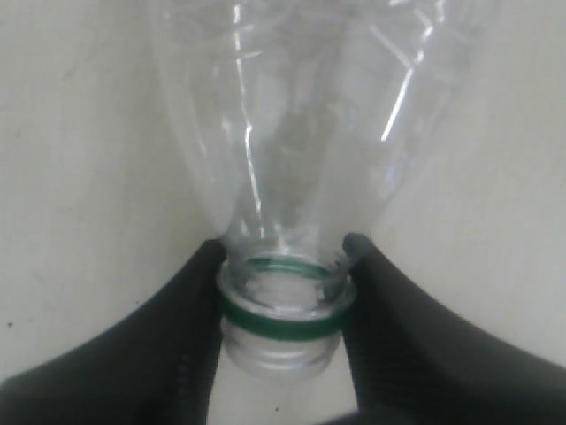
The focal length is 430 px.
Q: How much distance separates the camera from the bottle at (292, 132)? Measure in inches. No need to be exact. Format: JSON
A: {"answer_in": 5}
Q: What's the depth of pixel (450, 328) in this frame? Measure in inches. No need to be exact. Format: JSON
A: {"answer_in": 3}
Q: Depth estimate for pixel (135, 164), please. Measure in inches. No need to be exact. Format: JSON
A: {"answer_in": 5}
